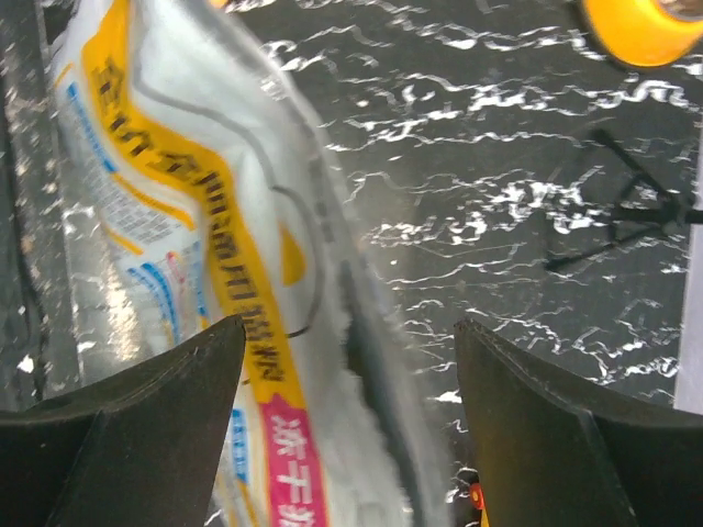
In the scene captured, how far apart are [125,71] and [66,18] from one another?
0.29 m

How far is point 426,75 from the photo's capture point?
1.366 feet

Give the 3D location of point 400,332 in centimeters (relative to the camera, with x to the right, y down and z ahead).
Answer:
(5.0, 6.7, 44.8)

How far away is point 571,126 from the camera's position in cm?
47.2

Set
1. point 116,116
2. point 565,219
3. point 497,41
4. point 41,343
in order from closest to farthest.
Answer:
point 116,116 < point 41,343 < point 497,41 < point 565,219

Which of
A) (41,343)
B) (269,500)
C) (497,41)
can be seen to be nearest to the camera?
(269,500)

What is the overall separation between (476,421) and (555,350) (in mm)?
443

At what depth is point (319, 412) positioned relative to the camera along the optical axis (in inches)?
6.21

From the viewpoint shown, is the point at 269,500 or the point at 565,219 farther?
the point at 565,219

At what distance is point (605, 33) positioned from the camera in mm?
453

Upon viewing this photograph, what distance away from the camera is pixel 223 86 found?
113 mm

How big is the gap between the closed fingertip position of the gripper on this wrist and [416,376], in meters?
0.33

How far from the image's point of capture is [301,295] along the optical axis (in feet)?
0.47

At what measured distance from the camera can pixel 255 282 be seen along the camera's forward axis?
0.15 m

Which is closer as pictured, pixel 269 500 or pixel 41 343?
pixel 269 500

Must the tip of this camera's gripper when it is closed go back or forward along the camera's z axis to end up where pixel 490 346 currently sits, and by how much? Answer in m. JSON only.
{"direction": "back", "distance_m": 0.037}

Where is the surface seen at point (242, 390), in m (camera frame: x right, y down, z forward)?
(-0.046, 0.052, 0.182)

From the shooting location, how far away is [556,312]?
503 millimetres

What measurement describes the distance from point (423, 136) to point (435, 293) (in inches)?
6.31

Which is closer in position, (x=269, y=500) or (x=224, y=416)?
(x=224, y=416)

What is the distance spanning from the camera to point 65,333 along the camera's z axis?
0.36 m

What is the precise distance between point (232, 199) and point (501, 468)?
0.374 feet

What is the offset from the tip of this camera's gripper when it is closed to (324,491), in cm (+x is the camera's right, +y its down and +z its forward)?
(-0.9, 6.8, 1.8)

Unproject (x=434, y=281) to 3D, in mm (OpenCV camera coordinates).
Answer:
(86, 14, 451)

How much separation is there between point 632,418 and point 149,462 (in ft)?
0.27

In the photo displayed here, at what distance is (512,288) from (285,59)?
33.1cm

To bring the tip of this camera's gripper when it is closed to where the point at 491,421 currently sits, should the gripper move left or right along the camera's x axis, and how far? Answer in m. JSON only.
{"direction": "right", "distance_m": 0.037}
